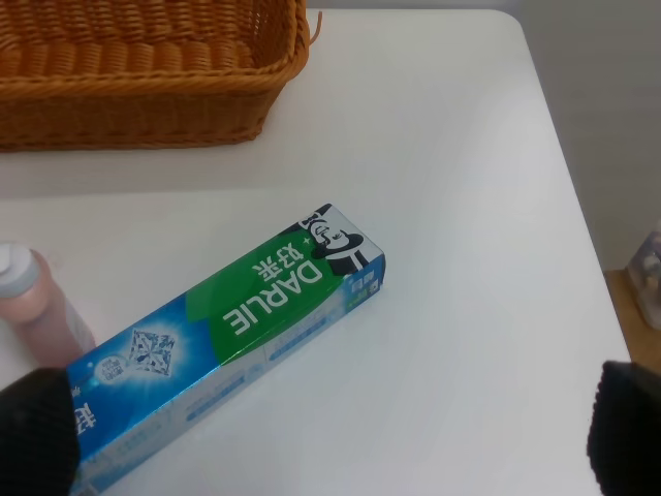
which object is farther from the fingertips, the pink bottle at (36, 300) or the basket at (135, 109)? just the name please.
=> The basket
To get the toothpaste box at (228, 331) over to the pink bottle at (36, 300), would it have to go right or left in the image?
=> Left
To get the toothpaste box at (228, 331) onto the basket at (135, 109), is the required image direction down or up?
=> Up
